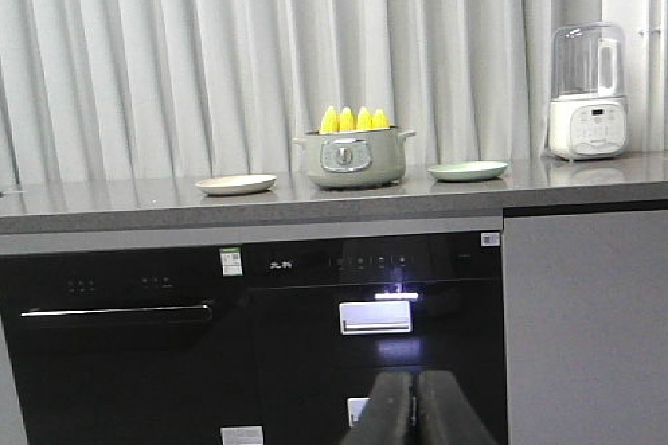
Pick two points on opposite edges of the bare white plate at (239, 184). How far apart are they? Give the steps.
True span ≈ 18.9 cm
Edge pixels: (195, 184), (272, 184)
Apparent span = 272 - 195 = 77 px
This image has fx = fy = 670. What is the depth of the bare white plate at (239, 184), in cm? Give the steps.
Distance = focal length · true span / apparent span = 670 · 18.9 / 77 = 164.5 cm
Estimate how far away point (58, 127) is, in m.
2.11
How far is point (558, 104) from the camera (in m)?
1.84
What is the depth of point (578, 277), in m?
1.47
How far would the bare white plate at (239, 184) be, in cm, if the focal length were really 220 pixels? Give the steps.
Distance = focal length · true span / apparent span = 220 · 18.9 / 77 = 54.0 cm
